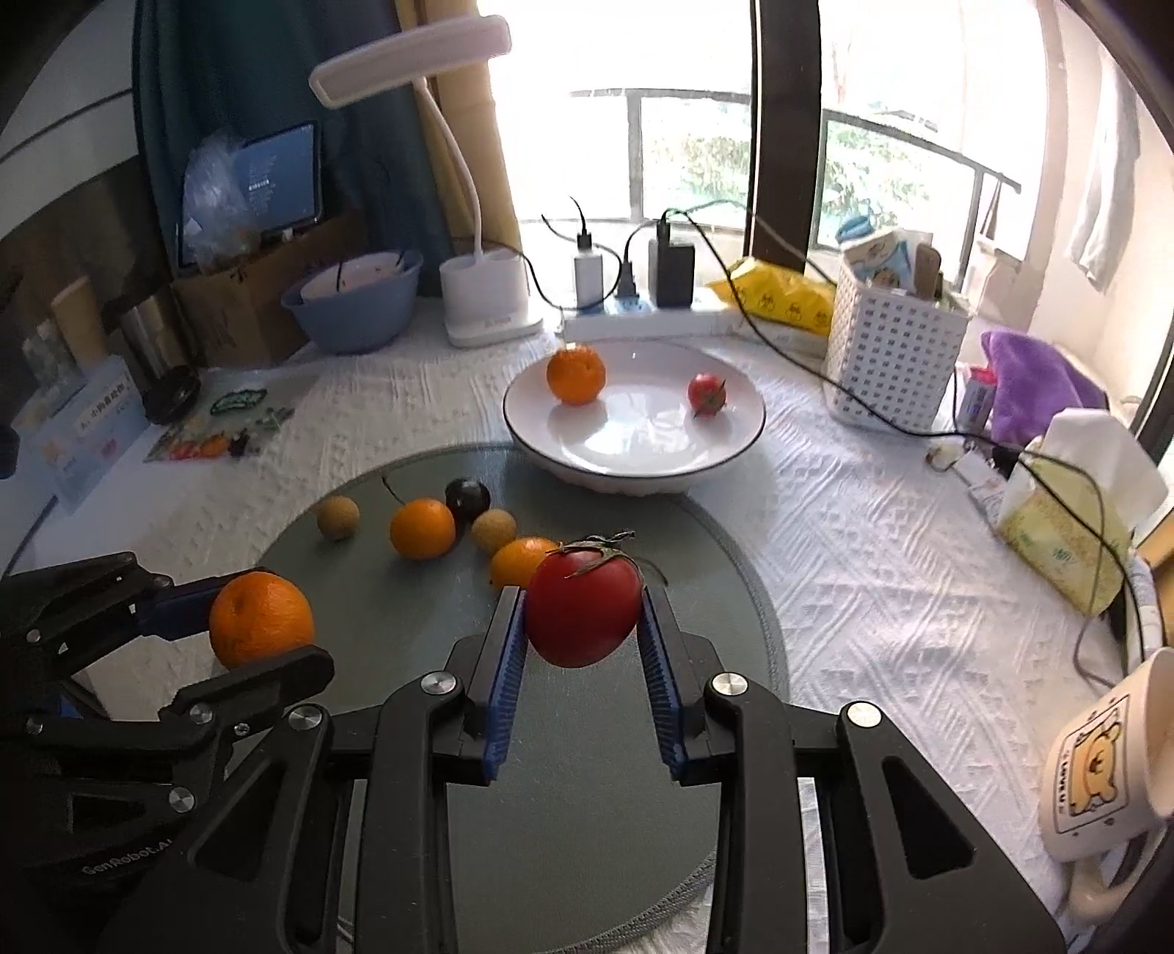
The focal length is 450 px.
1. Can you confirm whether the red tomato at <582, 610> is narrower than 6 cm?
Yes
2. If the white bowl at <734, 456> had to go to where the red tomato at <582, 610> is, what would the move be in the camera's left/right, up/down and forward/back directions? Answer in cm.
8.7 cm to the left, 4.5 cm down and 13.9 cm back
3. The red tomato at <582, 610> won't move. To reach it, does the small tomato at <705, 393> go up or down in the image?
Down
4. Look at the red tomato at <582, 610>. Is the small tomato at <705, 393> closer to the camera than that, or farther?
Farther
